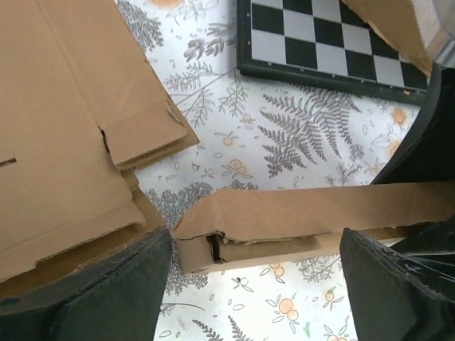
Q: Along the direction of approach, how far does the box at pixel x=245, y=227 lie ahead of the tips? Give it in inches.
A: 0.2 inches
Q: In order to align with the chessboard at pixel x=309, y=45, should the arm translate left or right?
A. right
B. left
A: A
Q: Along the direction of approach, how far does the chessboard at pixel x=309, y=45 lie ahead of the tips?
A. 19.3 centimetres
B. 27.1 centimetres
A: B
